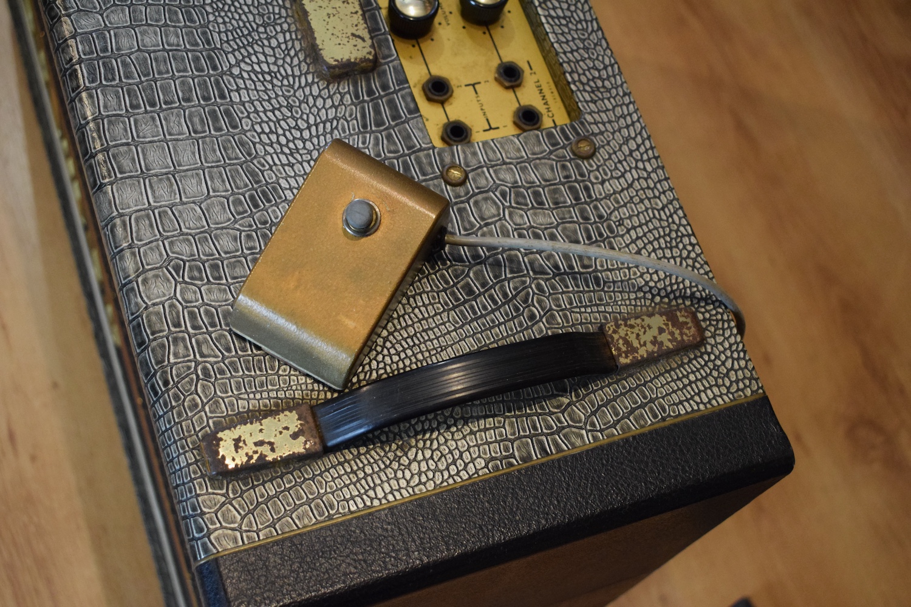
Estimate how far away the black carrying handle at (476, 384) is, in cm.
53.3
